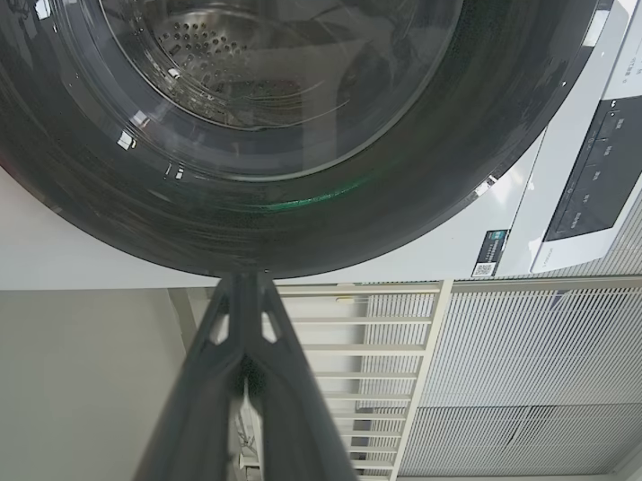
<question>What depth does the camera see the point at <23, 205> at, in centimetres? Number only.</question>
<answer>40.0</answer>
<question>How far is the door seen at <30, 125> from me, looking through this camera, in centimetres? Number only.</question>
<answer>30.8</answer>
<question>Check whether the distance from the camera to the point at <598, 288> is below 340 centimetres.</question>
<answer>yes</answer>
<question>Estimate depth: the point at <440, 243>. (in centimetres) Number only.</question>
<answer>47.9</answer>
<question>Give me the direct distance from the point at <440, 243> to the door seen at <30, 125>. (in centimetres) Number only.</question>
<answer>40.0</answer>
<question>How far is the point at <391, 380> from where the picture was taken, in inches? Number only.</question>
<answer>75.5</answer>
